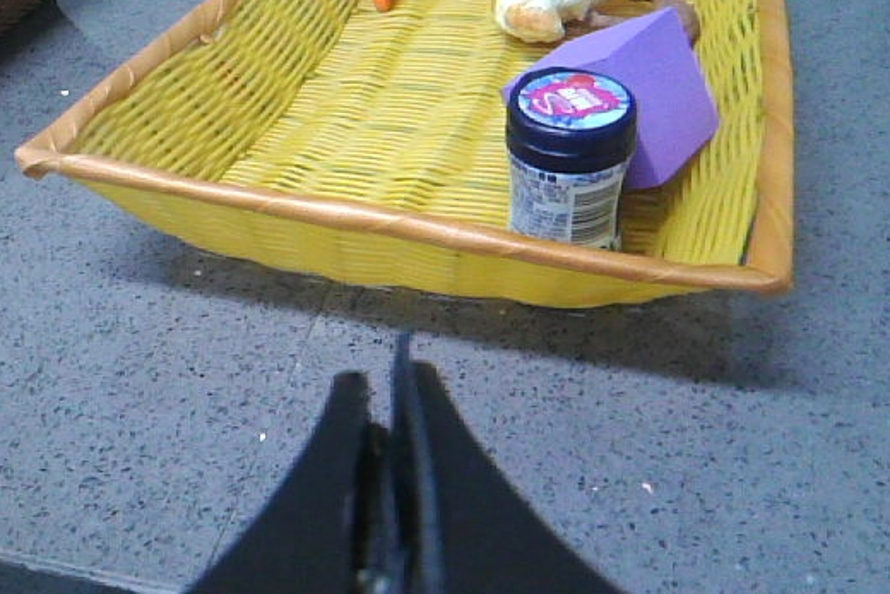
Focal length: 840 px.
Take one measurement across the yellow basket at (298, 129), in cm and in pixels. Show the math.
Physical span: about 30.0 cm
Edge pixels: (109, 73), (792, 97)
Span in the image = sqrt((792 - 109)^2 + (97 - 73)^2) = 683 px
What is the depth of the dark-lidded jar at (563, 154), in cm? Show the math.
Physical span: about 4.4 cm
Edge pixels: (507, 145), (627, 165)
Span in the image = sqrt((627 - 507)^2 + (165 - 145)^2) = 122 px
Depth = focal length * physical span / span in the image = 840 * 4.4 / 122 = 30.3 cm
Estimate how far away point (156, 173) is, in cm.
32.4
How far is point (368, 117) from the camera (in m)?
0.471
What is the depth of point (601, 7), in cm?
51.5
